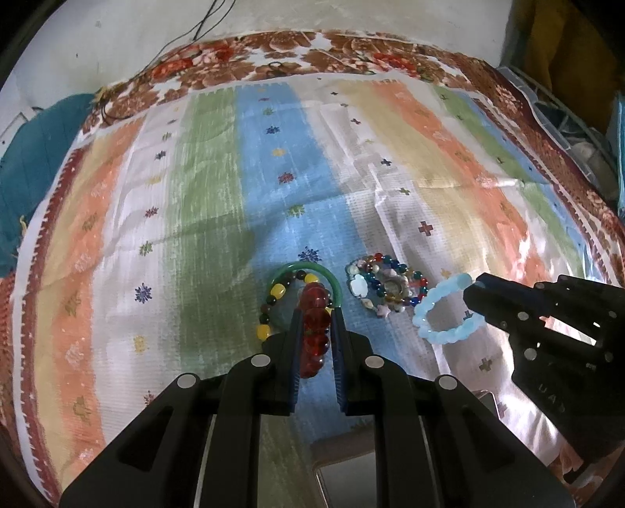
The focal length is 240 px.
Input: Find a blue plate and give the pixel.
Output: no blue plate visible
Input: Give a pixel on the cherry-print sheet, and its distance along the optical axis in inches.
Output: not in view
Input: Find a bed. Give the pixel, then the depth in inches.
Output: (219, 203), 10.6 inches
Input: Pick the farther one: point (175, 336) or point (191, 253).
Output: point (191, 253)
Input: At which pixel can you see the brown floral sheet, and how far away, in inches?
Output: (352, 55), 20.1 inches
